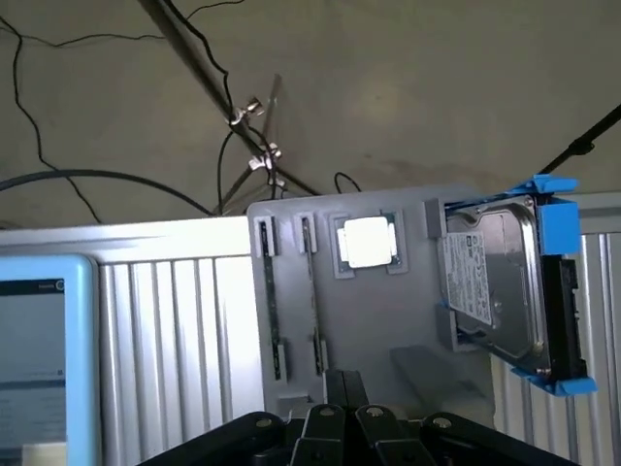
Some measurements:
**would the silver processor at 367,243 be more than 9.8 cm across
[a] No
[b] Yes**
a

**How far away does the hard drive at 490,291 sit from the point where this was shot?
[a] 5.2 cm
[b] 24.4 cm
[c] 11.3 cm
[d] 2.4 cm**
b

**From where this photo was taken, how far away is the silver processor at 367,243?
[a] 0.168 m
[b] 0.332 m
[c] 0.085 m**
b

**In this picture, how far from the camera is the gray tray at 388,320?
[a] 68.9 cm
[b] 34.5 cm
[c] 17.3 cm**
b

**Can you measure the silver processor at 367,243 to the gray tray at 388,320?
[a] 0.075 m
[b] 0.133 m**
a

